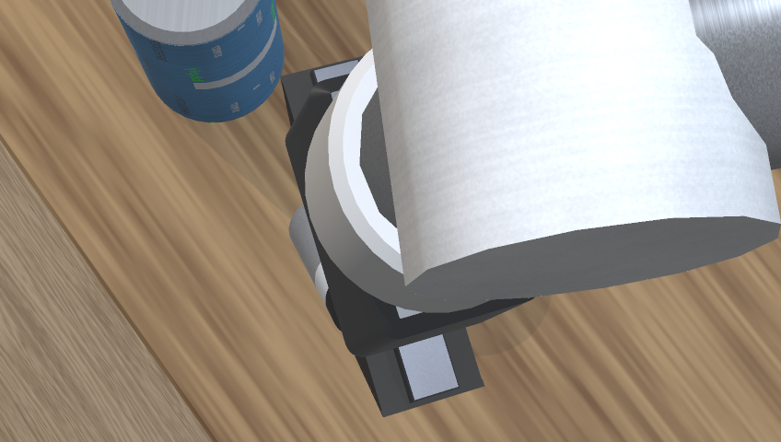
I'd like to know the distance between pixel (260, 27) and pixel (403, 253). Measure in inches. Format: JSON
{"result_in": 14.4}

I'd like to know the distance between pixel (553, 106) and pixel (742, 109). Measure in inches. Format: JSON
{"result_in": 1.5}

I'd like to know the distance between pixel (121, 167) and pixel (119, 40). Measure in inches. Format: JSON
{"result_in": 2.5}

how about pixel (260, 27), is it farther than 10 in from the camera
Format: JSON
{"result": true}

Need the closer of pixel (349, 213) and pixel (121, 167) to the camera. Format: JSON
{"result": "pixel (349, 213)"}

Let me know the depth of pixel (742, 109). Measure in inches. Format: JSON
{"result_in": 10.8}

depth from camera for pixel (403, 253)
Measure in inches. Format: JSON
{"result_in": 11.3}

